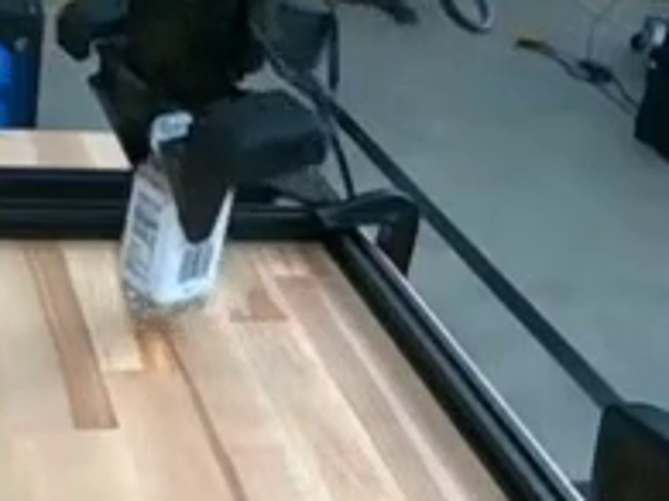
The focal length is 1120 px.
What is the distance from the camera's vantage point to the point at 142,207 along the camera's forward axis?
2.040 ft

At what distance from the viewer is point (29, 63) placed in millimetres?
2379

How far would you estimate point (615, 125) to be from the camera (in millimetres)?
4080

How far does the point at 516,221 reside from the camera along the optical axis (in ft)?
10.381

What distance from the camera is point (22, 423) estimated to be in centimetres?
54.2

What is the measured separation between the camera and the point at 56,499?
0.498 meters

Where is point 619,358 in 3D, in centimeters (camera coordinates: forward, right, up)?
(257.2, 61.1, -24.0)

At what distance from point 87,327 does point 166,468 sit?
13.0 centimetres

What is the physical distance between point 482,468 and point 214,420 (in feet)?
0.460

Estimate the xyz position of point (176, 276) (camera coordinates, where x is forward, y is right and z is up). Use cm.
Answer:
(63.9, -9.3, -1.5)

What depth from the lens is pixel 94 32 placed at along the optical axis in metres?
0.588

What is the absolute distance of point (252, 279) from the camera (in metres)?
0.724

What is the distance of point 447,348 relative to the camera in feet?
2.183

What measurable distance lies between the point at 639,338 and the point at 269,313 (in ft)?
7.008

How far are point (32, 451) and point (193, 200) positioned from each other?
156 millimetres

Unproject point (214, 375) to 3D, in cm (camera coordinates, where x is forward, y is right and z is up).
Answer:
(61.6, -6.8, -6.9)
